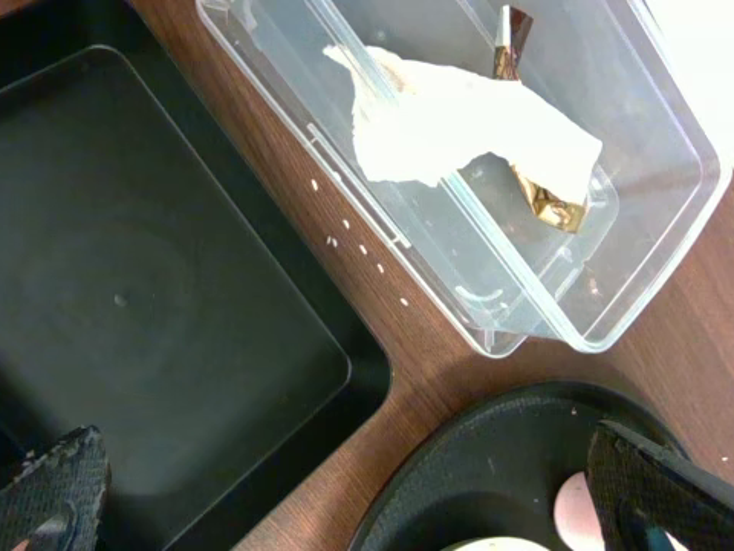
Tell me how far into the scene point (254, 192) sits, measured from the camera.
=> Roughly 0.288 m.
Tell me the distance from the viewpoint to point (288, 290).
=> Roughly 0.311 m.
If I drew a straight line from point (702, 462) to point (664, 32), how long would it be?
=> Roughly 0.404 m.
